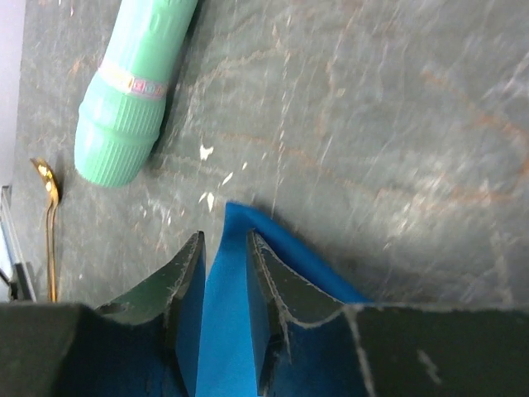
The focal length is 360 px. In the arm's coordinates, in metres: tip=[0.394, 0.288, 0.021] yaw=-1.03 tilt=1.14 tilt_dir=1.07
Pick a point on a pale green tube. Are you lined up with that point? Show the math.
Pale green tube: at (121, 111)
Where the gripper would land if it went straight down: (249, 237)
Gap right in the picture ≈ -0.059 m
Gap up in the picture ≈ 0.062 m
Picture right, in the arm's axes = (cos(yaw), sin(yaw)) = (cos(-1.03), sin(-1.03)) = (0.515, -0.857)
Picture up, in the arm's axes = (-sin(yaw), cos(yaw)) = (0.857, 0.515)
Move = gap right * picture right + gap up * picture up = -0.059 * (0.515, -0.857) + 0.062 * (0.857, 0.515) = (0.023, 0.082) m
Goal = tip + move = (0.394, 0.288) + (0.023, 0.082) = (0.417, 0.370) m
Length of the move = sqrt(0.023^2 + 0.082^2) = 0.085 m
Lined up (within 0.02 m)? 0.085 >= 0.02, so no
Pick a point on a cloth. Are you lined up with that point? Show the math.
Cloth: at (225, 363)
Where the gripper would land if it went straight down: (249, 237)
Gap right in the picture ≈ -0.010 m
Gap up in the picture ≈ -0.058 m
Picture right, in the arm's axes = (cos(yaw), sin(yaw)) = (cos(-1.03), sin(-1.03)) = (0.515, -0.857)
Picture up, in the arm's axes = (-sin(yaw), cos(yaw)) = (0.857, 0.515)
Move = gap right * picture right + gap up * picture up = -0.010 * (0.515, -0.857) + (-0.058) * (0.857, 0.515) = (-0.055, -0.021) m
Goal = tip + move = (0.394, 0.288) + (-0.055, -0.021) = (0.339, 0.267) m
Length of the move = sqrt((-0.055)^2 + (-0.021)^2) = 0.059 m
Lined up (within 0.02 m)? 0.059 >= 0.02, so no
